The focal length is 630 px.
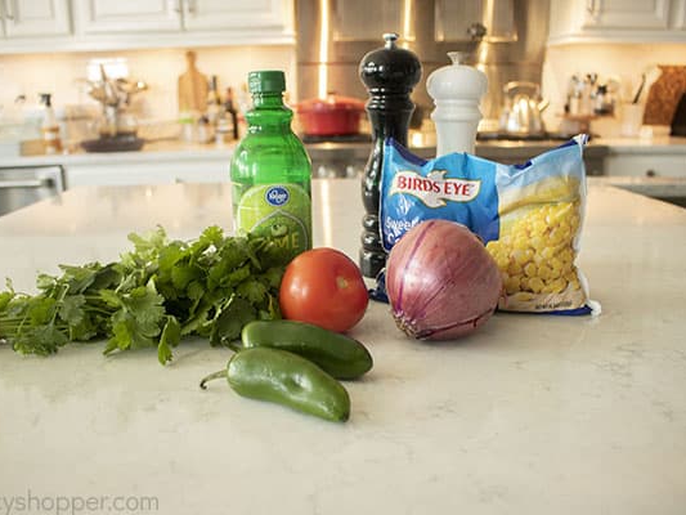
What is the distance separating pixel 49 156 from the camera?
2739 millimetres

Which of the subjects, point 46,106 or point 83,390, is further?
point 46,106

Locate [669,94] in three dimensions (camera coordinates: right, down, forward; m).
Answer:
(1.65, -0.82, 3.21)

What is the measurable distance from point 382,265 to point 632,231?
21.4 inches

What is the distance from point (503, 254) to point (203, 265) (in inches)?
12.8

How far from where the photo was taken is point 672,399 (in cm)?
52

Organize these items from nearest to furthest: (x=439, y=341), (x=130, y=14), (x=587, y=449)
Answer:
(x=587, y=449) → (x=439, y=341) → (x=130, y=14)

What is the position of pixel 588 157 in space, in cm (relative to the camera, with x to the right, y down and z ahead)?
(105, -43, 270)

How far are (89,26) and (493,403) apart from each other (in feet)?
9.47

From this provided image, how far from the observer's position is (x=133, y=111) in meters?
3.27

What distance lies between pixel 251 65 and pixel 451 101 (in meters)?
2.62

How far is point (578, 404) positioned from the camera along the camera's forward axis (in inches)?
20.0

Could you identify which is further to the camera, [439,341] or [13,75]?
[13,75]

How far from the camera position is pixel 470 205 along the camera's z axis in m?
0.72

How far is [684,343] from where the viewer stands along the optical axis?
636mm

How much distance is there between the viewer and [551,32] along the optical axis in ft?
10.1

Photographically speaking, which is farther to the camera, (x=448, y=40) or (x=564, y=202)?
(x=448, y=40)

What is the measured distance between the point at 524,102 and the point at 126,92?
6.36ft

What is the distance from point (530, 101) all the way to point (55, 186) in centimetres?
216

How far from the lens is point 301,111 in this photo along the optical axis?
2.76 meters

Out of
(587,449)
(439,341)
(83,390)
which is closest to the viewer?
(587,449)

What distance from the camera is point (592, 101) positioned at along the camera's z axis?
312 cm

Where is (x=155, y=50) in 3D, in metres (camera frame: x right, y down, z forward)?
(-0.95, -1.04, 3.18)
